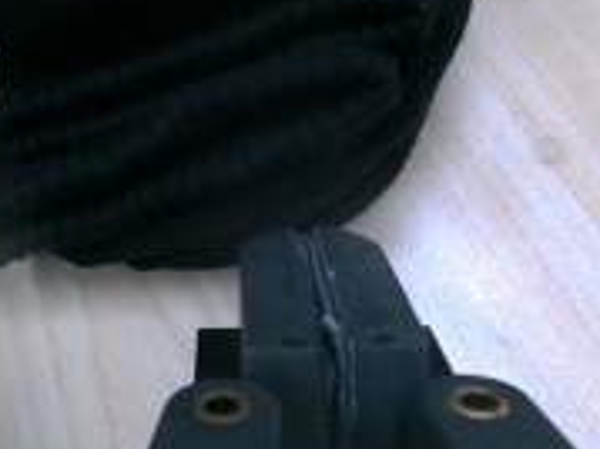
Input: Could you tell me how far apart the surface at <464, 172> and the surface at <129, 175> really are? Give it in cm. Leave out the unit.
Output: 5.8
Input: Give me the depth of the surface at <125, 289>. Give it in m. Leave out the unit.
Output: 0.123
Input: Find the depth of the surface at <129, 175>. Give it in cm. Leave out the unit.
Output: 11.9
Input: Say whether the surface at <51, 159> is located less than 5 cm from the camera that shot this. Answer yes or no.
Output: no
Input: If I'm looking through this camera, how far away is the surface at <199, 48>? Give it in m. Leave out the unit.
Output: 0.122
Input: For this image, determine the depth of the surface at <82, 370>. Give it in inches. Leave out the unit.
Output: 4.6
